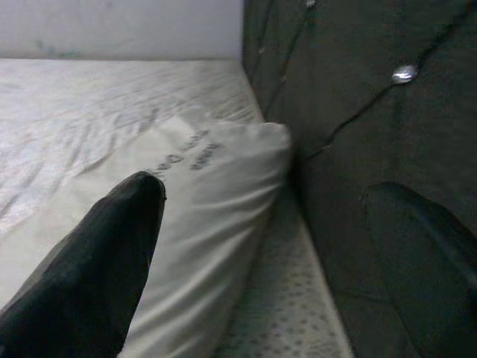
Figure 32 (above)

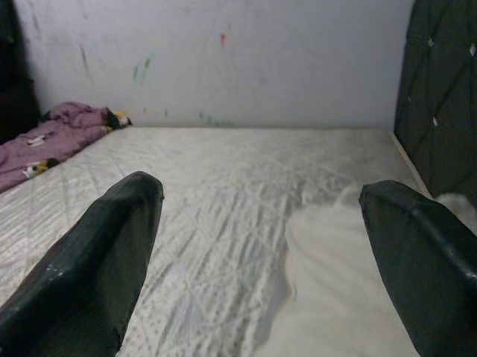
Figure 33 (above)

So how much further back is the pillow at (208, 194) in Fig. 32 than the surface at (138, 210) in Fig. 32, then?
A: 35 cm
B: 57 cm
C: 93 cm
A: 35 cm
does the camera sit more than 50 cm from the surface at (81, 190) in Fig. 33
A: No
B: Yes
B: Yes
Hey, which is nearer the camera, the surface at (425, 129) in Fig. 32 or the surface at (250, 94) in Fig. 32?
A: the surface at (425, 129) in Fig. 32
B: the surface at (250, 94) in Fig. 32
A: the surface at (425, 129) in Fig. 32
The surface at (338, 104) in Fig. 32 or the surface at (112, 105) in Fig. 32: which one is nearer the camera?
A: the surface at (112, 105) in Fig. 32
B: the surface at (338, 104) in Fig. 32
B: the surface at (338, 104) in Fig. 32
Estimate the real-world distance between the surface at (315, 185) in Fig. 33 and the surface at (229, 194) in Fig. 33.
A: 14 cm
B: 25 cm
B: 25 cm
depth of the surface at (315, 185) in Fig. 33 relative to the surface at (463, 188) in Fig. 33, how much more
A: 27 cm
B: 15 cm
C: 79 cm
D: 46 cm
A: 27 cm
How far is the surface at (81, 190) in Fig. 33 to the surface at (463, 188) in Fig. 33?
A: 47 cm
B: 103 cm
B: 103 cm
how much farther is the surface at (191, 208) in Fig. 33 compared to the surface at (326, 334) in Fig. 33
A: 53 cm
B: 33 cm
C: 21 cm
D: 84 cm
A: 53 cm
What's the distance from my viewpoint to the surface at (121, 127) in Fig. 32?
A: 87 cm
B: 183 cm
A: 87 cm
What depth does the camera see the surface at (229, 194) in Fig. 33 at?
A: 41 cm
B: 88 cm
B: 88 cm
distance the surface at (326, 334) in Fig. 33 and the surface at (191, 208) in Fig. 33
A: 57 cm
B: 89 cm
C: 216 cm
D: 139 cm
A: 57 cm
